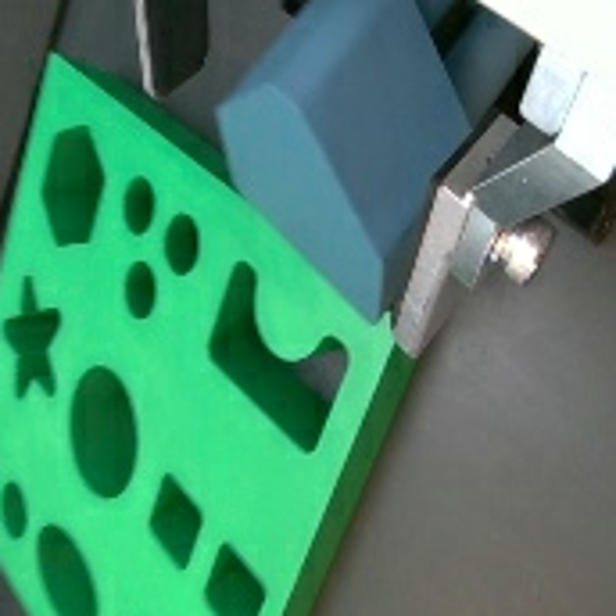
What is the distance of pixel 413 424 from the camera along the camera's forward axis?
10.36 inches

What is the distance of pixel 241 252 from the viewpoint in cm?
24.4

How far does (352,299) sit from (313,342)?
0.186 ft

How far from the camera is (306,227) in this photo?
17.1cm

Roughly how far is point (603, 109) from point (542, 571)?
18.8 centimetres

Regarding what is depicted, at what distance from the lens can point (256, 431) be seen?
0.798 ft

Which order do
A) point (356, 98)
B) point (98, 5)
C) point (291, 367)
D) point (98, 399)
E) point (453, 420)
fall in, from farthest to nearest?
point (98, 5), point (98, 399), point (291, 367), point (453, 420), point (356, 98)

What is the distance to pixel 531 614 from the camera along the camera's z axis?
0.796ft

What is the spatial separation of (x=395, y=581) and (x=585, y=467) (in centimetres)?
9.1

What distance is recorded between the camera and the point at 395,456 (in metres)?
0.267

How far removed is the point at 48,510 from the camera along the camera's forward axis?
12.19 inches

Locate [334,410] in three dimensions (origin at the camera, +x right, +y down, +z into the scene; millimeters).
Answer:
(10, 30, 226)

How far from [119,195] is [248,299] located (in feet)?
0.259

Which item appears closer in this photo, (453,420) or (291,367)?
(453,420)

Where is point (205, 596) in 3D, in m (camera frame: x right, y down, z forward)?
(-0.048, 0.101, 0.260)

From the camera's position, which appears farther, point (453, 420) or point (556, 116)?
point (453, 420)

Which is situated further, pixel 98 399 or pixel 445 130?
pixel 98 399

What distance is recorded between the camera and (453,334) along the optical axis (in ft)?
0.833

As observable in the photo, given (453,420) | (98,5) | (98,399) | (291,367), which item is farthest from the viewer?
(98,5)

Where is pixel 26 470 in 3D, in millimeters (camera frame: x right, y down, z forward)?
(-167, 73, 318)

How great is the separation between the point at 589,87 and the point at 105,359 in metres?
0.248

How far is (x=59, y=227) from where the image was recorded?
0.310m
